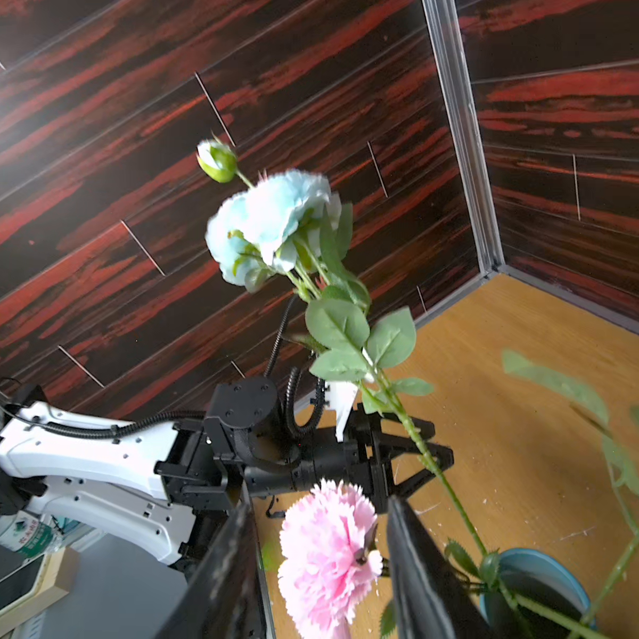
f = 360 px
the thick green stem located at (x=588, y=617) distance from viewpoint: 9.3 in.
the thick green stem located at (x=588, y=617) horizontal side vs hand: Right.
offset to the pink bloom located at (x=329, y=571), gripper frame: 0.3 in right; 3.9 in down; 1.8 in forward.
vertical aim offset for the thick green stem located at (x=588, y=617), gripper frame: 7.2 in down.
